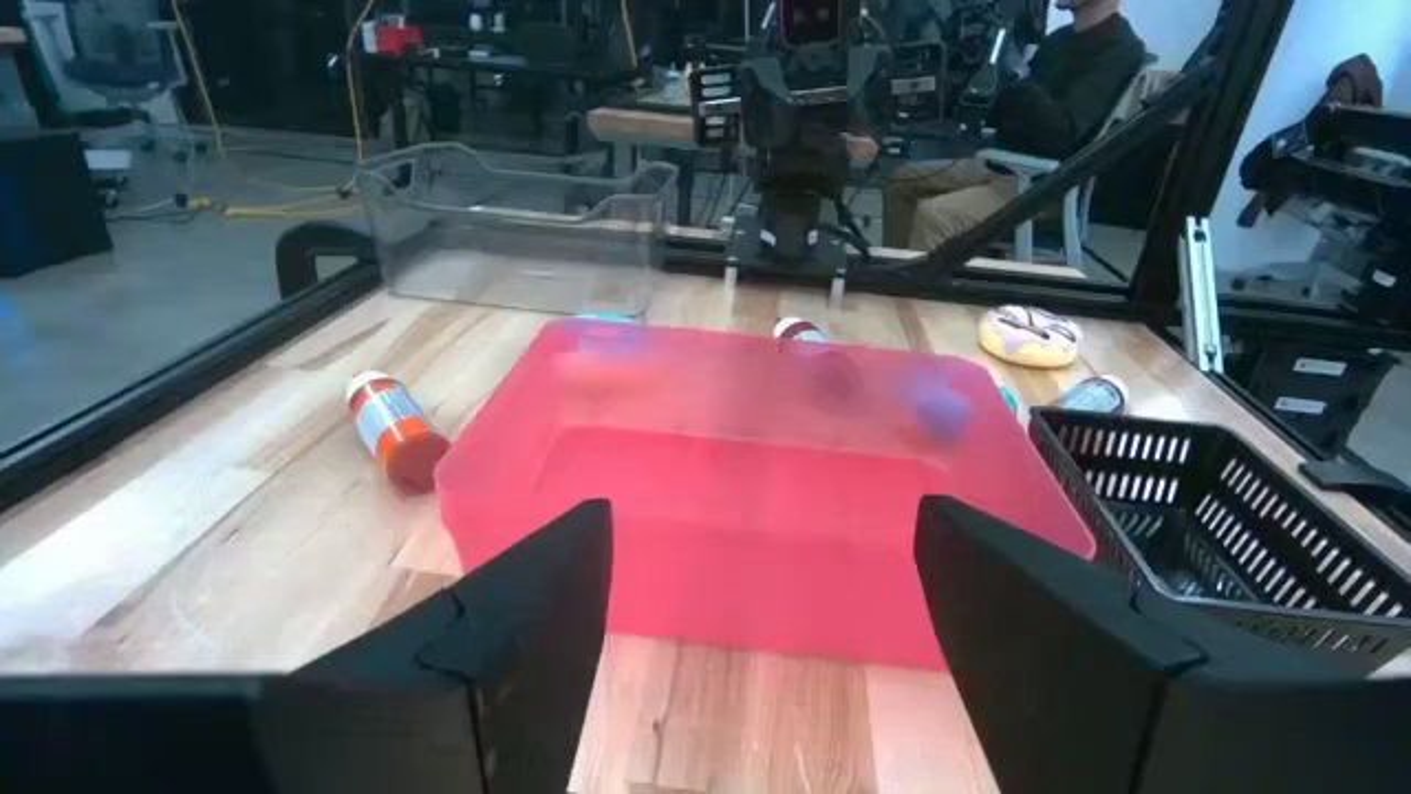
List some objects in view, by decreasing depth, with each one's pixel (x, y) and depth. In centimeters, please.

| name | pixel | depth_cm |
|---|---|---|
| red box | [391, 38] | 441.8 |
| office chair | [124, 51] | 435.8 |
| clear plastic bin | [448, 223] | 59.3 |
| donut | [1024, 336] | 58.4 |
| red translucent plastic bin | [763, 492] | 39.7 |
| black plastic basket | [1193, 514] | 39.5 |
| orange bottle | [391, 424] | 37.0 |

